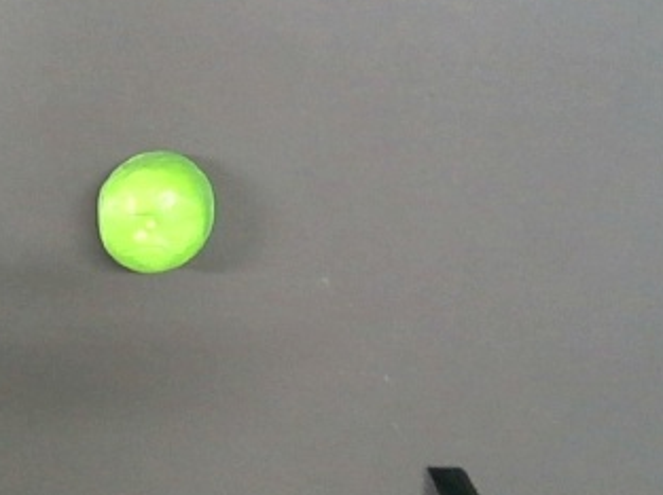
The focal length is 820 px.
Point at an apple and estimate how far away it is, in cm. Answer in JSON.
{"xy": [155, 212], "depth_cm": 50.0}
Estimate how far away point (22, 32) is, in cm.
54.5
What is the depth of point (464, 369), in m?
0.590
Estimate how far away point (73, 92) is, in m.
0.553
